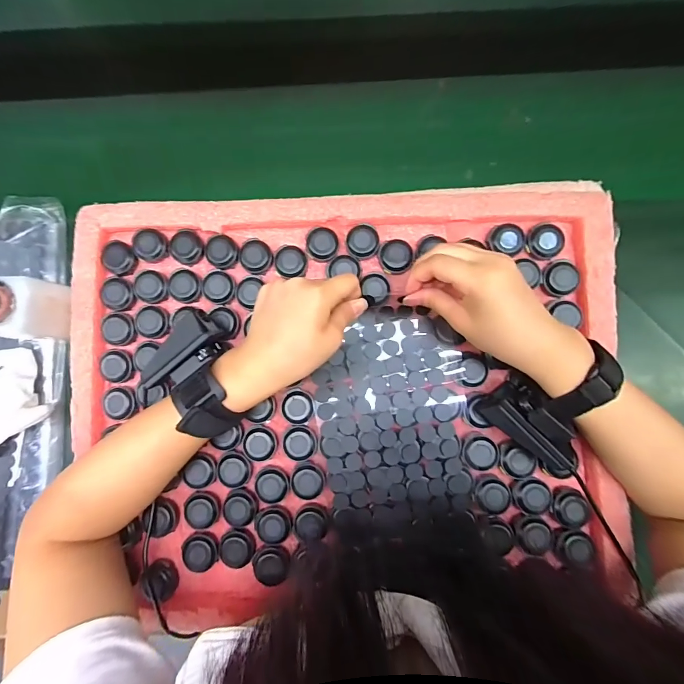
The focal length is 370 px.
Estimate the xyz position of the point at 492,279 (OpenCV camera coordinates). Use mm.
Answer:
(97, -41, 244)

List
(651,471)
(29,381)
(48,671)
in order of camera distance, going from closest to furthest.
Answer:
(48,671) < (651,471) < (29,381)

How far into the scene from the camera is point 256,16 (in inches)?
21.26

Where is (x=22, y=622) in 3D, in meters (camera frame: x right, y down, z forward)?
(-0.212, 0.186, 0.245)

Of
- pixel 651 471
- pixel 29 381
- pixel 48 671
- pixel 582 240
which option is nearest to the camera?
pixel 48 671

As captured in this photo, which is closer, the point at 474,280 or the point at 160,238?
the point at 474,280

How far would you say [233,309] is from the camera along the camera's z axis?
0.332 meters

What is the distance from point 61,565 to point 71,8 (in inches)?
30.30

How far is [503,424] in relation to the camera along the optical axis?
0.293 meters

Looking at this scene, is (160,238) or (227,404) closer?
(227,404)

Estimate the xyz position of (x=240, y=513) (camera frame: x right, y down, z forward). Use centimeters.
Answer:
(-8.5, 14.4, 31.3)

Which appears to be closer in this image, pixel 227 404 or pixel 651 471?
pixel 227 404

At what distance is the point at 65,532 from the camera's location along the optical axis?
10.31 inches

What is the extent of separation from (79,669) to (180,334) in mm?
208

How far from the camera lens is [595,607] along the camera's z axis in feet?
0.960

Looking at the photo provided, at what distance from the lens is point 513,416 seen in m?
0.280

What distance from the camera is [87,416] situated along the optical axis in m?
0.324

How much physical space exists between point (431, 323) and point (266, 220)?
6.68 inches

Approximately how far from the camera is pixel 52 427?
39.4 centimetres

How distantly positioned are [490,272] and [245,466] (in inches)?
9.71

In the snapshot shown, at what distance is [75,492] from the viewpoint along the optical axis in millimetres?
264

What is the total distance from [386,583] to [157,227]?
35.9 cm

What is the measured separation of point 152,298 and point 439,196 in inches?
10.56
